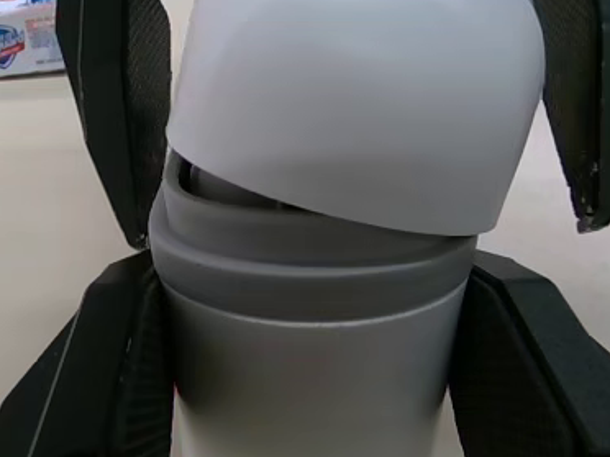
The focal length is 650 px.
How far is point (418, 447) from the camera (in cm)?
8.9
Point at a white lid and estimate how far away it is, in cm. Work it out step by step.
Location: (363, 76)
Opposite edges: (197, 3), (535, 106)
Span in pixels = sqrt((535 - 197)^2 + (106 - 3)^2) = 353 px
True span ≈ 3.9 cm
Depth = focal length * true span / span in pixels = 650 * 3.9 / 353 = 7.2 cm
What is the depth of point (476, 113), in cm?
6.8
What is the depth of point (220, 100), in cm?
6.9
